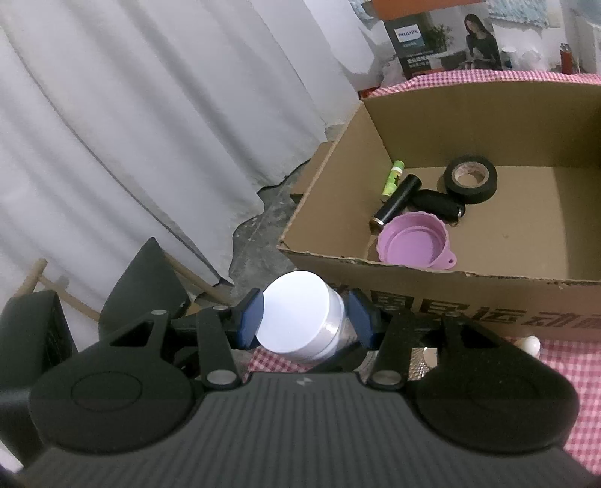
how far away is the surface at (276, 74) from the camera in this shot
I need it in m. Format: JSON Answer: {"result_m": 1.25}
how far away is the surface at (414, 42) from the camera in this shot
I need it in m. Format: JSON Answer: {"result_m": 0.89}
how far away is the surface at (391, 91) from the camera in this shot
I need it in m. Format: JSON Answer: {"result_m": 0.47}
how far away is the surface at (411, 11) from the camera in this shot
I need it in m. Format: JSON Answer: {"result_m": 0.78}
